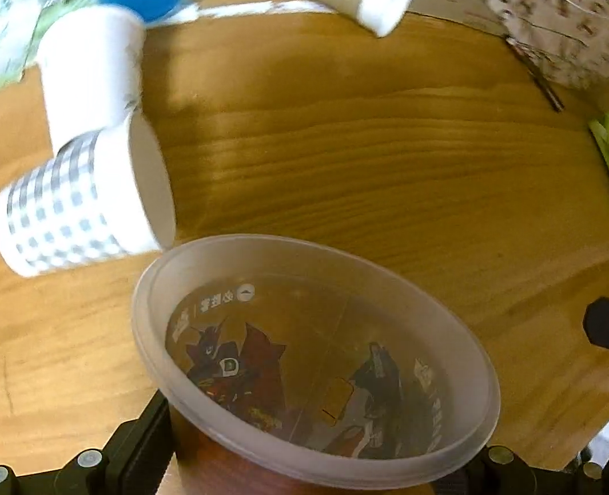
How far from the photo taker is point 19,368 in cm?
15.1

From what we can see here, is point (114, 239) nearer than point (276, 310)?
No

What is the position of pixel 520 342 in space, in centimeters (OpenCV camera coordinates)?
(17.0, 6.8, 23.1)

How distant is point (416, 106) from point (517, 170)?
0.111 m

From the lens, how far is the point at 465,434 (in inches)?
2.36

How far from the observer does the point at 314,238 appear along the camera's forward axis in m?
0.211

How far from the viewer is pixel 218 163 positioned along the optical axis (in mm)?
209

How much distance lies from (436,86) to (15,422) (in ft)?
1.325

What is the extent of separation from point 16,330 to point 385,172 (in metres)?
0.262

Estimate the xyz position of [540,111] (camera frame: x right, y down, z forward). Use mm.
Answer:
(263, -162, 311)

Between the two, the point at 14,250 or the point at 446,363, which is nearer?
the point at 446,363

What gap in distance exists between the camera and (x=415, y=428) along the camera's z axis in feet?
0.274

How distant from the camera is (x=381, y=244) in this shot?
221 mm

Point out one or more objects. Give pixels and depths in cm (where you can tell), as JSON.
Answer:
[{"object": "checked cup", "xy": [79, 209], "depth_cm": 12.6}, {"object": "printed cup", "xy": [308, 403]}, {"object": "tabletop", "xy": [377, 169], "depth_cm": 23.4}]

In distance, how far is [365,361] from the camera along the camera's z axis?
10.5 centimetres

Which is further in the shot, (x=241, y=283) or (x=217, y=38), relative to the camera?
(x=217, y=38)

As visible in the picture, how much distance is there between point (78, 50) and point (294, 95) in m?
0.147

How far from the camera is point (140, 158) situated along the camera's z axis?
0.140 m
